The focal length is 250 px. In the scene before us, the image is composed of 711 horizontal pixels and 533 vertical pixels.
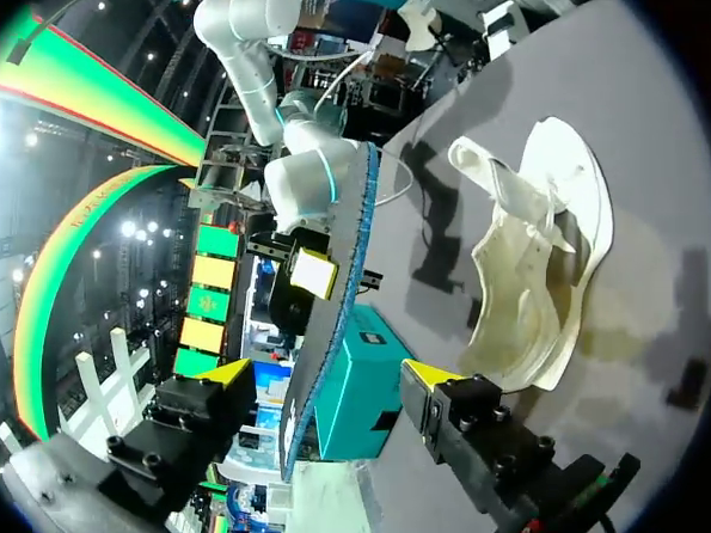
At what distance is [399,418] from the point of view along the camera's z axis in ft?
1.539

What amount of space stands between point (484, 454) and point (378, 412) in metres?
0.491

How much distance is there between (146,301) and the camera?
15.165 ft

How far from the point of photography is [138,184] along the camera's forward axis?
11.946 ft

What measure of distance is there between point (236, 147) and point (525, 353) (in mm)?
2552

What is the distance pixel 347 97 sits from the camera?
2.293 metres

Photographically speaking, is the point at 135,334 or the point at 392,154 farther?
the point at 135,334

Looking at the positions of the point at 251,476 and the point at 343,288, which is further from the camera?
the point at 251,476

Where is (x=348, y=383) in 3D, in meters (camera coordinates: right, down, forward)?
(-0.011, 0.215, 0.434)

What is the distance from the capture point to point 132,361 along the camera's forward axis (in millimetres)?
3816

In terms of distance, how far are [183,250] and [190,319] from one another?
72.96 inches

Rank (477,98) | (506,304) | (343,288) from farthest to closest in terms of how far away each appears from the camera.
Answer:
(477,98) → (506,304) → (343,288)

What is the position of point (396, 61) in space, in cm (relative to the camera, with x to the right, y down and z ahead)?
(57.8, -266.5, 246.6)

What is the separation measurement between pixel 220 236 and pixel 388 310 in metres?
6.101

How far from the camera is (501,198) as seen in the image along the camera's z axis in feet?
0.462

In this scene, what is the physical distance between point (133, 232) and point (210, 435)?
6145mm

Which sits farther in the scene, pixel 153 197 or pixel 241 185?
pixel 153 197

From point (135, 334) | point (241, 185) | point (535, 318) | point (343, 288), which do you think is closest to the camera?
point (343, 288)

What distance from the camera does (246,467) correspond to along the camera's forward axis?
3.716 m

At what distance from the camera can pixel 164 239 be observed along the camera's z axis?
16.458 ft

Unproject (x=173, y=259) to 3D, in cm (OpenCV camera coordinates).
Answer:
(-480.2, -20.3, 547.4)

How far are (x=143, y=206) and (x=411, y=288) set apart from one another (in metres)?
6.080

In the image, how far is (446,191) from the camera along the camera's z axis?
484mm
